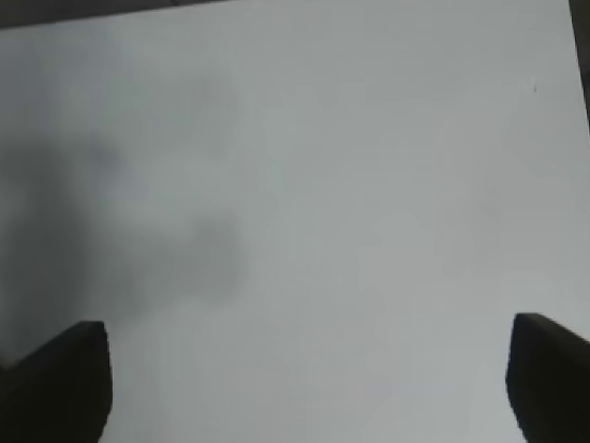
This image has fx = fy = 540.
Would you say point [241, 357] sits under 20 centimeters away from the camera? No.
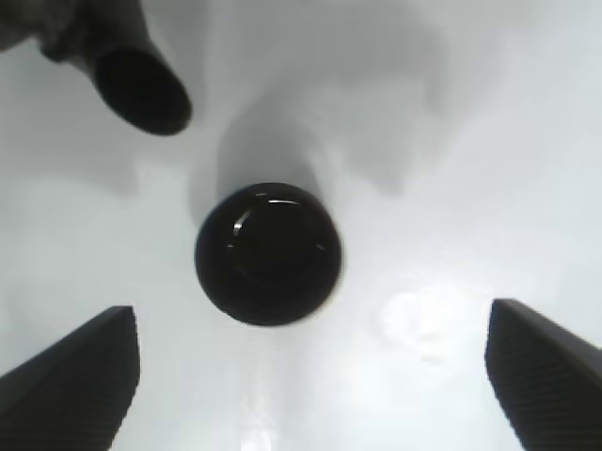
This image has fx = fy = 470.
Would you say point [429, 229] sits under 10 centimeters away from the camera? No.
